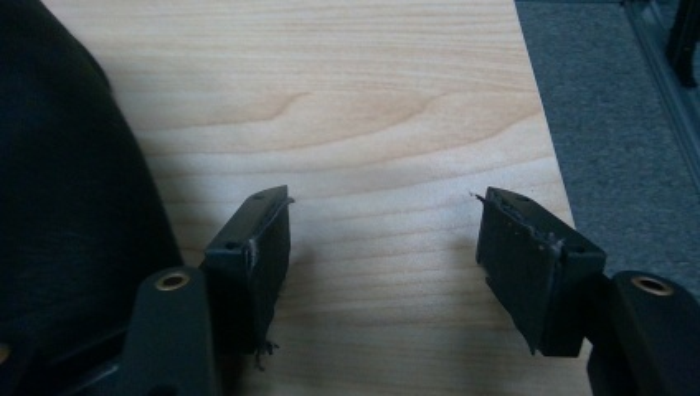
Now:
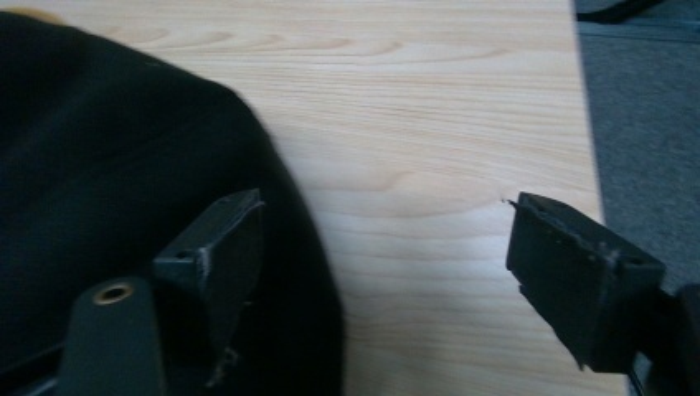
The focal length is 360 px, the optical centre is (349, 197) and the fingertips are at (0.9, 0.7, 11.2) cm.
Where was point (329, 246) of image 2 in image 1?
[196, 196]
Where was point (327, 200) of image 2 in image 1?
[196, 139]
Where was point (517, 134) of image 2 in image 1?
[437, 38]
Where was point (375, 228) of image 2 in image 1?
[262, 166]
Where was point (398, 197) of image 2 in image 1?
[293, 124]
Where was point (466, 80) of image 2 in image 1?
out of view
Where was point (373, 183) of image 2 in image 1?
[259, 112]
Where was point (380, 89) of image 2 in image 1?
[267, 5]
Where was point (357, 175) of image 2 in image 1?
[237, 105]
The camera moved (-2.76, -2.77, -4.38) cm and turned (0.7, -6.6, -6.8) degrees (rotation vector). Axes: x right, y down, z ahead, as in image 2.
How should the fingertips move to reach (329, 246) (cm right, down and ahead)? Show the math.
Match in image 1: (196, 196)
Lens distortion: small
Corrected for the turn = (196, 196) rotated by (-0.7, 6.6, 6.8) degrees = (244, 185)
Parallax in x = 244 − 329 = -85 px
Pixels from centre = 244 − 349 = -105 px
Depth = (focal length × move right − pixels from centre × move ahead) / parallax = (360 × (-2.76) − (-105) × (-4.38)) / (-85) = (-993.6 − 459.9) / (-85) = -1453.5 / (-85) = 17.1 cm
Right of the camera = (x − centre x) × depth / focal length = (329 − 349) × 17.1 / 360 = -0.9 cm
Down from the camera = (y − centre y) × depth / focal length = (246 − 197) × 17.1 / 360 = 2.3 cm
Offset = (right, down, depth) − fingertips = (-0.9, 2.3, 17.1) − (0.9, 0.7, 11.2) = (-1.8, 1.6, 5.9) cm
Would the fingertips close on that exact spot? no
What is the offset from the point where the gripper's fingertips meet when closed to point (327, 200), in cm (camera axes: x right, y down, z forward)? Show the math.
Match in image 1: (196, 139)
Lens distortion: small
Corrected for the turn = (196, 139) rotated by (-0.7, 6.6, 6.8) degrees = (250, 131)
Parallax in x = 250 − 327 = -77 px
Pixels from centre = 250 − 349 = -99 px
Depth = (focal length × move right − pixels from centre × move ahead) / parallax = (360 × (-2.76) − (-99) × (-4.38)) / (-77) = (-993.6 − 433.62) / (-77) = -1427.22 / (-77) = 18.5 cm
Right of the camera = (x − centre x) × depth / focal length = (327 − 349) × 18.5 / 360 = -1.1 cm
Down from the camera = (y − centre y) × depth / focal length = (200 − 197) × 18.5 / 360 = 0.2 cm
Offset = (right, down, depth) − fingertips = (-1.1, 0.2, 18.5) − (0.9, 0.7, 11.2) = (-2.0, -0.5, 7.3) cm
Would the fingertips close on that exact spot? no
